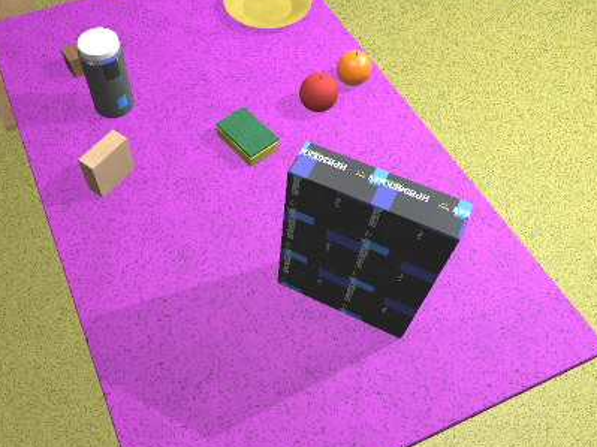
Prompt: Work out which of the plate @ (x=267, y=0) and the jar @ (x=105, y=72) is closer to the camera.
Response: the jar

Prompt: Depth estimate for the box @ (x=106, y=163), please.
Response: 93.6 cm

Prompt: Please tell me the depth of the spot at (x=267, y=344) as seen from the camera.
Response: 85.2 cm

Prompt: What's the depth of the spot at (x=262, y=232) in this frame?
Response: 96.1 cm

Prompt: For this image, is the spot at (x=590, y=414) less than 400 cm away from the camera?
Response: yes

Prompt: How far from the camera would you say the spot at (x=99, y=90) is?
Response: 101.2 cm

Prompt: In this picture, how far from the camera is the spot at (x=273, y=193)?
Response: 100.6 cm

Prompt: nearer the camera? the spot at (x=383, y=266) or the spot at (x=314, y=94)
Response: the spot at (x=383, y=266)

